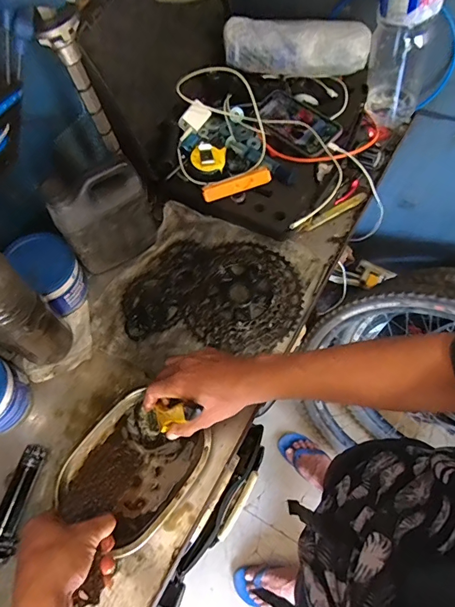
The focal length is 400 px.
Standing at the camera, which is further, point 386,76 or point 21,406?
point 386,76

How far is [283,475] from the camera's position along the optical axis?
1313 mm

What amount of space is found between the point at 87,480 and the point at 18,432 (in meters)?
0.187

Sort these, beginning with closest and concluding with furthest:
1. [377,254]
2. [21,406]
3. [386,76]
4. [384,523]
[384,523] < [21,406] < [386,76] < [377,254]

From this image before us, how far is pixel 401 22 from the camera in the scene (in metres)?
0.584

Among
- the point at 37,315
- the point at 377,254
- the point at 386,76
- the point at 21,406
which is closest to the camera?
the point at 37,315

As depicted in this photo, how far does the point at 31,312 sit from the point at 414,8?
65.5cm

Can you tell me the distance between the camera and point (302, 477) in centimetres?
127.0

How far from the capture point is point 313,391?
1.448ft

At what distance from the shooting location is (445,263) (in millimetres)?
1079

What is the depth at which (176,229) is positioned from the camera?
0.712 meters

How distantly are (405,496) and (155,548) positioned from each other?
31.4 centimetres

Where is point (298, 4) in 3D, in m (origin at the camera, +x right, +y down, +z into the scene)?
(0.125, -0.532, 0.719)

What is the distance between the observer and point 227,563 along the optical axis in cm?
122.8

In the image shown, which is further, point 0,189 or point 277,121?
point 277,121

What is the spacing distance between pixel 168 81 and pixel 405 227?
26.81 inches

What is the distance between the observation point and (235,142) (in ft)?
2.255

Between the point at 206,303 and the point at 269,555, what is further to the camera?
the point at 269,555

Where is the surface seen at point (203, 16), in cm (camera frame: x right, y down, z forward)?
(-4.0, -48.4, 68.3)

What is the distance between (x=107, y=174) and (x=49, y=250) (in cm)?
15.6

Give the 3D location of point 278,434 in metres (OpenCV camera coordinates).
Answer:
(0.172, 0.445, 1.369)

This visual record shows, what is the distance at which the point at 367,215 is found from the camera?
1038 mm

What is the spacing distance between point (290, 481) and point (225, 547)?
0.919ft
